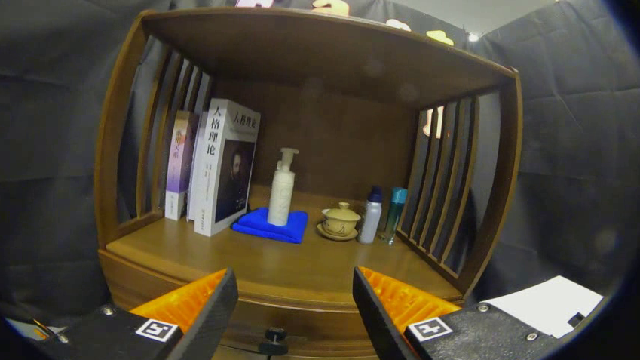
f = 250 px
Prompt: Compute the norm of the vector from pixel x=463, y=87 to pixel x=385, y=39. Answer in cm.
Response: I get 19.6 cm.

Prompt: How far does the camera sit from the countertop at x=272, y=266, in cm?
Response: Roughly 33.3 cm from the viewpoint.

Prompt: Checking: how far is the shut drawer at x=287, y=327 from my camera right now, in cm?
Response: That's 24.9 cm.

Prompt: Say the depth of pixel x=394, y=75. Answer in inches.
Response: Somewhere near 14.5 in.

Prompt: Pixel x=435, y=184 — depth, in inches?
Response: Roughly 17.9 in from the viewpoint.

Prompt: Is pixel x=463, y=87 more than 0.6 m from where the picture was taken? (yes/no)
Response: No

